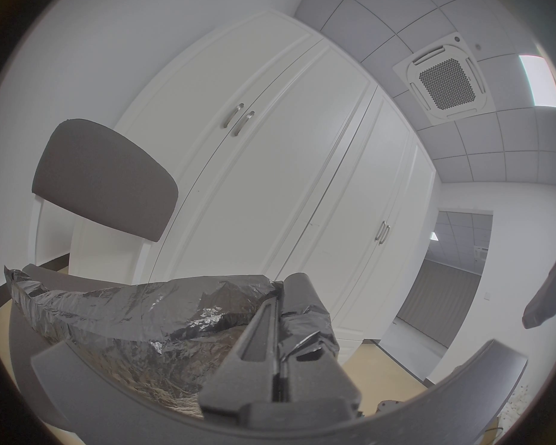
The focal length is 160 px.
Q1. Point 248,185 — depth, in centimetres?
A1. 48.8 cm

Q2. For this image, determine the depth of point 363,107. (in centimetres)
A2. 57.7 cm

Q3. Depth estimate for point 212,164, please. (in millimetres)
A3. 447 mm

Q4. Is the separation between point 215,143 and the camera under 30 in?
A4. yes

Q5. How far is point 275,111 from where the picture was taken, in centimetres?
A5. 47.9 cm

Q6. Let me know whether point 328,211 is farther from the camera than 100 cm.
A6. no

